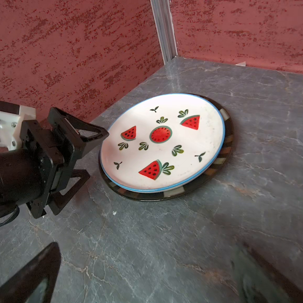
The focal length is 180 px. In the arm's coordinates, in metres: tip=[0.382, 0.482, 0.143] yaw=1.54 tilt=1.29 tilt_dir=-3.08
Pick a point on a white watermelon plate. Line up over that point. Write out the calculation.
White watermelon plate: at (162, 141)
Going straight down, the gripper lands at: (182, 297)
Error right in the picture ≈ 0.004 m
Error up in the picture ≈ 0.187 m
Picture right, in the arm's axes = (cos(yaw), sin(yaw)) = (cos(1.54), sin(1.54)) = (0.031, 1.000)
Picture up, in the arm's axes = (-sin(yaw), cos(yaw)) = (-1.000, 0.031)
Move = error right * picture right + error up * picture up = 0.004 * (0.031, 1.000) + 0.187 * (-1.000, 0.031) = (-0.187, 0.010) m
Target = tip + move = (0.382, 0.482) + (-0.187, 0.010) = (0.195, 0.492) m
Distance to move = sqrt((-0.187)^2 + 0.010^2) = 0.187 m
Lined up before moving (within 0.02 m)? 0.187 >= 0.02, so no
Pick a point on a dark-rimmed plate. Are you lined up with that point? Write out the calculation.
Dark-rimmed plate: at (226, 147)
Going straight down, the gripper lands at: (182, 297)
Error right in the picture ≈ 0.091 m
Error up in the picture ≈ 0.144 m
Picture right, in the arm's axes = (cos(yaw), sin(yaw)) = (cos(1.54), sin(1.54)) = (0.031, 1.000)
Picture up, in the arm's axes = (-sin(yaw), cos(yaw)) = (-1.000, 0.031)
Move = error right * picture right + error up * picture up = 0.091 * (0.031, 1.000) + 0.144 * (-1.000, 0.031) = (-0.141, 0.095) m
Target = tip + move = (0.382, 0.482) + (-0.141, 0.095) = (0.241, 0.577) m
Distance to move = sqrt((-0.141)^2 + 0.095^2) = 0.170 m
Lined up (within 0.02 m)? 0.170 >= 0.02, so no
